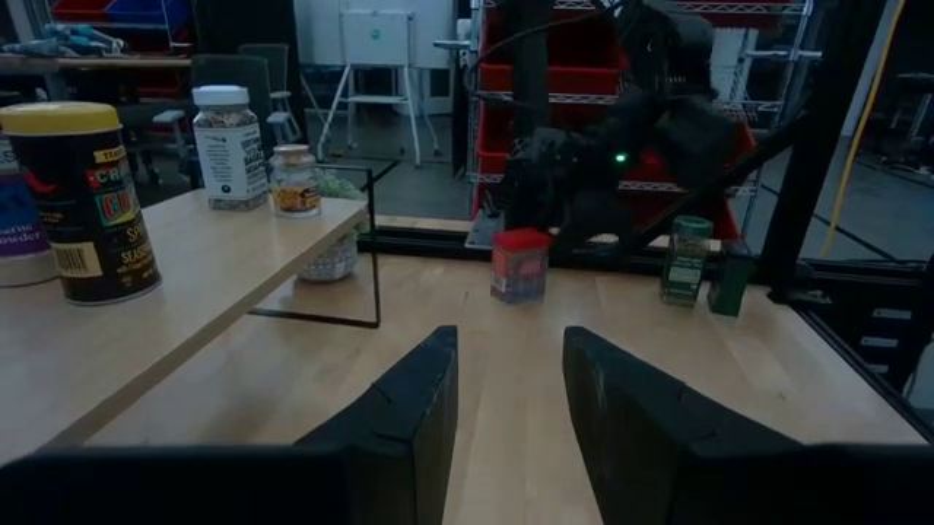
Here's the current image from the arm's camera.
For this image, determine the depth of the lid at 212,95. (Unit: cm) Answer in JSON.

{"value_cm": 40}

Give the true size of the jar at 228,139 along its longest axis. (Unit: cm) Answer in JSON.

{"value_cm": 11}

